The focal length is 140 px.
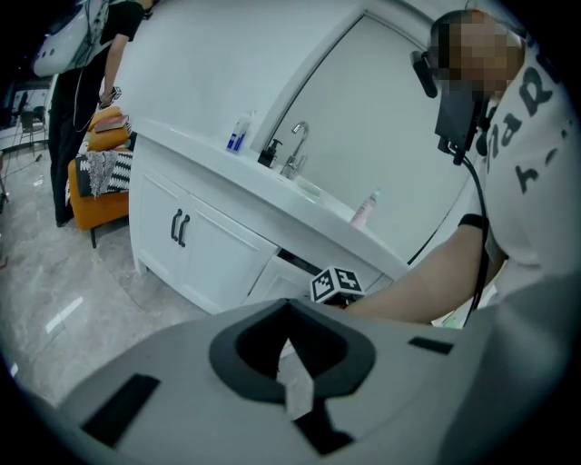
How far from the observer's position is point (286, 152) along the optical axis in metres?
0.839

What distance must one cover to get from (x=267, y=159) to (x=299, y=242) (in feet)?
1.591

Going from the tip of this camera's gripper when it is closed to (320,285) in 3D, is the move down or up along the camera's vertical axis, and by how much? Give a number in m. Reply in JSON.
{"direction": "down", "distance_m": 0.051}

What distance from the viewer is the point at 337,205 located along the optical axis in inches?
27.42

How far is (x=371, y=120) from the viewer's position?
67.7cm

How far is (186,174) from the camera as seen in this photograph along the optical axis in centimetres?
30.6

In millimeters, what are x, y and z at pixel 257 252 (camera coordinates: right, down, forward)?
(-87, 52, 365)

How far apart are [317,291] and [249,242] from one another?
0.698ft

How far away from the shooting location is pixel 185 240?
0.389 metres

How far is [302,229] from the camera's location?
0.321m

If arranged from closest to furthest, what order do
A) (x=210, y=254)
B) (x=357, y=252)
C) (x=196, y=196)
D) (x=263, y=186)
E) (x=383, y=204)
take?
(x=263, y=186)
(x=357, y=252)
(x=196, y=196)
(x=210, y=254)
(x=383, y=204)

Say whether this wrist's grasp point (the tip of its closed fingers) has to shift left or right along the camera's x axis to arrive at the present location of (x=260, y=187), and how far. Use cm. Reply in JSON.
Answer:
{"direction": "left", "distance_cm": 6.7}

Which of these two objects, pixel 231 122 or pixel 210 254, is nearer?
pixel 210 254

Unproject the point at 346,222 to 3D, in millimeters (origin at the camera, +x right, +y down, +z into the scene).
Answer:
(116, -23, 268)

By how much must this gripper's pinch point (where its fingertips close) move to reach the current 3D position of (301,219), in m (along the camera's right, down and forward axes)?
(0.018, -0.082, 0.170)

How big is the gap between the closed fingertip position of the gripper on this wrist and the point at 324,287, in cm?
15.6

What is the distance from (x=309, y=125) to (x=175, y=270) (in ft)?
3.550

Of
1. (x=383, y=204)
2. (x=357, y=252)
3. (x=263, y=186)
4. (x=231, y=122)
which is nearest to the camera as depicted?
(x=263, y=186)

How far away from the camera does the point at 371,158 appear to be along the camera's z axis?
2.548 feet

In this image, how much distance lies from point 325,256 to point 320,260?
1.8 centimetres

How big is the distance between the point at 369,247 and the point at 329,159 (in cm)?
75.7

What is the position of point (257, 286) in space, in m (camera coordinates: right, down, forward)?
(-0.101, 0.169, 0.411)

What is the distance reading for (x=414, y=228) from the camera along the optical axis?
913mm

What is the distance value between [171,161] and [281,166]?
0.504 m

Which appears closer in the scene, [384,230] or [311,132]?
[311,132]

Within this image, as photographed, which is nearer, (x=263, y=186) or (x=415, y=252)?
(x=263, y=186)

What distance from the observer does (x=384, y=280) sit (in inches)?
13.54
